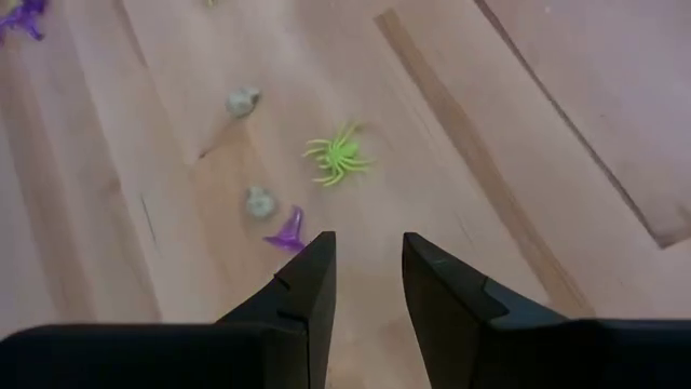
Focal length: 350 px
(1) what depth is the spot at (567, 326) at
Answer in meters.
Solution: Roughly 0.043 m
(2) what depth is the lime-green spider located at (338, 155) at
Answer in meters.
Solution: Roughly 0.173 m
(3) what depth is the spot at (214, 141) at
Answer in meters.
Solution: Roughly 0.197 m
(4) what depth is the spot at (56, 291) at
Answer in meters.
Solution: Roughly 0.214 m
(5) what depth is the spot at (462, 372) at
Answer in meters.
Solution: Roughly 0.068 m
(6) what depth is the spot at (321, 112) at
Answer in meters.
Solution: Roughly 0.180 m
